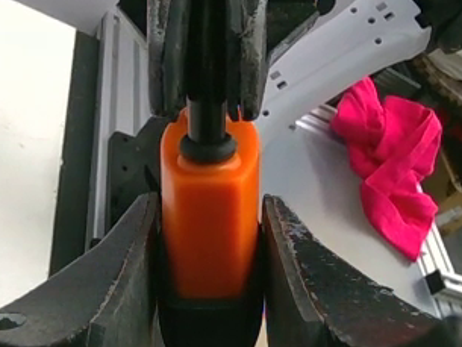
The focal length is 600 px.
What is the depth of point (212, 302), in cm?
12.0
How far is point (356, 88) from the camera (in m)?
0.928
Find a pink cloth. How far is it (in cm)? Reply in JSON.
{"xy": [393, 135], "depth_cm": 87.8}
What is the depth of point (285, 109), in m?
0.485
